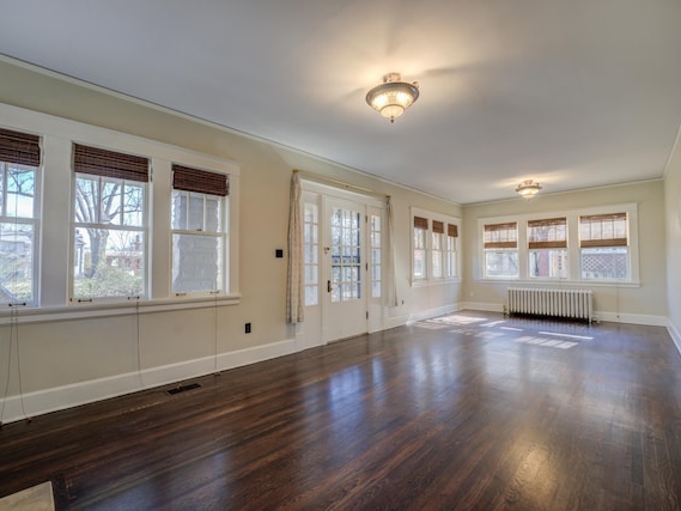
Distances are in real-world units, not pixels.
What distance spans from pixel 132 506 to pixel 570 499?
88.0 inches

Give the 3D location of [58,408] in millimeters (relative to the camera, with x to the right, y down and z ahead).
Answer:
(-2378, 1289, 2827)

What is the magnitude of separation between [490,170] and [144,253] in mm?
5292

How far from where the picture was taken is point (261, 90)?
314 centimetres

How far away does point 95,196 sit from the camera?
3.09 metres

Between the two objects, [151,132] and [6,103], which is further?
[151,132]

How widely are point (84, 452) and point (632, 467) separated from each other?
3.42 m

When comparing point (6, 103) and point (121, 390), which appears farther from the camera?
point (121, 390)

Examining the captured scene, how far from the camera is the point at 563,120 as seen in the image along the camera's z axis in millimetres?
3774

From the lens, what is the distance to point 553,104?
134 inches

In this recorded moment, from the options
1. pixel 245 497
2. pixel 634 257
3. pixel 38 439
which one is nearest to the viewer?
pixel 245 497

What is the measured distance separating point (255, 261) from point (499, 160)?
397cm

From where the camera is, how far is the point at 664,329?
605 centimetres

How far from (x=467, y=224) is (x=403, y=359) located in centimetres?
568

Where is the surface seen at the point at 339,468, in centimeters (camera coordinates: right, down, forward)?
(-1, 127, 202)

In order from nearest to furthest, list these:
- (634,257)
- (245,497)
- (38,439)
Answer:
(245,497) < (38,439) < (634,257)

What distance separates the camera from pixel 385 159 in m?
5.21

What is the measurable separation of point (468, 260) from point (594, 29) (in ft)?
22.9

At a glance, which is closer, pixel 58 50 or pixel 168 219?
pixel 58 50

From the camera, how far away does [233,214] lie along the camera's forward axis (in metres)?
4.01

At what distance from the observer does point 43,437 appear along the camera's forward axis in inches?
94.3

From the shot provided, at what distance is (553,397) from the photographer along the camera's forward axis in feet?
10.1

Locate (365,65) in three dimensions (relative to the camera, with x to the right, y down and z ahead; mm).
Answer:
(203, -1542, 2740)
